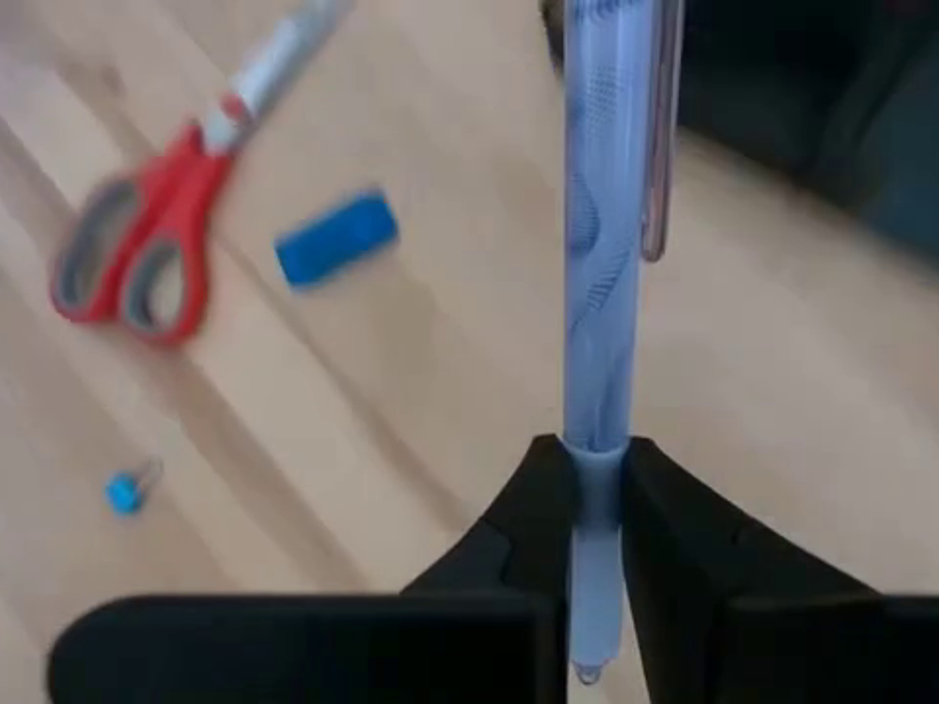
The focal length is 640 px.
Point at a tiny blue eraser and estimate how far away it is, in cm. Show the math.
Position in the image: (353, 231)
Endpoints: (281, 270), (390, 211)
Span in the image = √((390 - 281)² + (270 - 211)²) = 124 px
Real span ≈ 5.0 cm
Distance from the camera = focal length · real span / span in the image = 640 · 5.0 / 124 = 25.8 cm
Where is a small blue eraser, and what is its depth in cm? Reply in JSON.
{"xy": [122, 487], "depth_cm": 26.6}
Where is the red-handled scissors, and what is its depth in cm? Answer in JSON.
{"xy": [139, 233], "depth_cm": 26.8}
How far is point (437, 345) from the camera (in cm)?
25.1
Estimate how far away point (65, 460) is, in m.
0.278
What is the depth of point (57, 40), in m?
0.295
